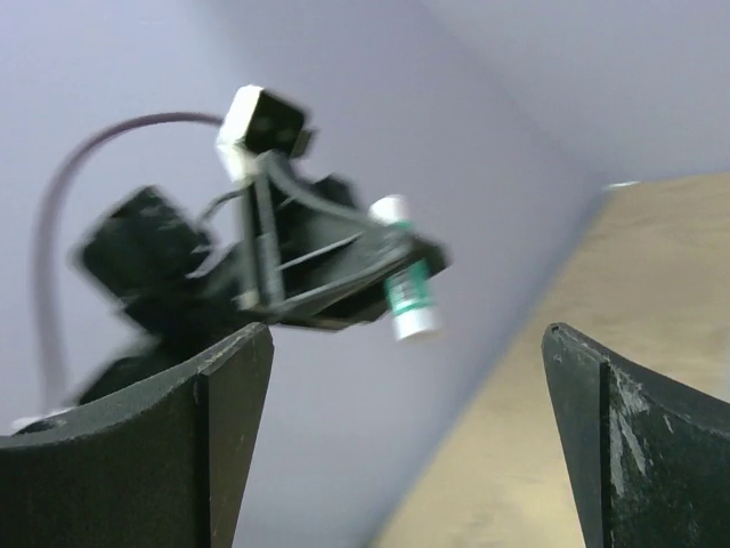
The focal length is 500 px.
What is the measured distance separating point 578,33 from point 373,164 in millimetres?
332

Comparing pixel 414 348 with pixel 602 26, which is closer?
pixel 602 26

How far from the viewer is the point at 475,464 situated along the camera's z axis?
0.67 m

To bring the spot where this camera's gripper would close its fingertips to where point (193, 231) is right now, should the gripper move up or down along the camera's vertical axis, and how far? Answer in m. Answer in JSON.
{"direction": "up", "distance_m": 0.056}

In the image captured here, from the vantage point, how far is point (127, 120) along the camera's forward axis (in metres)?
0.70

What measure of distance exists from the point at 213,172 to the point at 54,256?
0.23m

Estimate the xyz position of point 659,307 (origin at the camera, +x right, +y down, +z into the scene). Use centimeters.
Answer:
(35.0, 4.0, 55.4)

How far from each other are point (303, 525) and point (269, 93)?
0.69 metres

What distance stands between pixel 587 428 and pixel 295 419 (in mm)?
709

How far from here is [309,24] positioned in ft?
2.40

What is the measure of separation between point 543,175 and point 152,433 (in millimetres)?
830

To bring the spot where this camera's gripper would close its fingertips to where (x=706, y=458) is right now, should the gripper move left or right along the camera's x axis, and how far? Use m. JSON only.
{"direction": "right", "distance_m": 0.036}

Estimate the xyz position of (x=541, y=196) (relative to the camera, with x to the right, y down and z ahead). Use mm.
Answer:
(300, -131, 820)

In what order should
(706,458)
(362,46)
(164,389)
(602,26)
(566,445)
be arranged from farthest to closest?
1. (362,46)
2. (602,26)
3. (566,445)
4. (164,389)
5. (706,458)

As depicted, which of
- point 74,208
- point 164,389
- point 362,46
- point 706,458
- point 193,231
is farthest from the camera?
point 362,46

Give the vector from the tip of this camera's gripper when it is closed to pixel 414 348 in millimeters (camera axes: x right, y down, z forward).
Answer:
(69, 93, 652)

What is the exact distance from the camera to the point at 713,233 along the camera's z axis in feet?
1.81

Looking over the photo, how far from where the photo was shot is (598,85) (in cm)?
63.8

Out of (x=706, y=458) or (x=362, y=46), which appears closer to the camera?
(x=706, y=458)

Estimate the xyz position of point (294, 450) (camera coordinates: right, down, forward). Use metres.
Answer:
(-0.107, 0.274, 0.777)

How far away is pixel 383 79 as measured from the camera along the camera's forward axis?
757 mm

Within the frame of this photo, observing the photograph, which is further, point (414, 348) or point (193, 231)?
point (414, 348)

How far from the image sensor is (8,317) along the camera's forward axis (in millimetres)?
689

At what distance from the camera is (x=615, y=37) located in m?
0.55

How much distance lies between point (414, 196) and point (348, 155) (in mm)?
120

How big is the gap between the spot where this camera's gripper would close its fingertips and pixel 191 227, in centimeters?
23.5

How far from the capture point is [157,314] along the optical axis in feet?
1.10
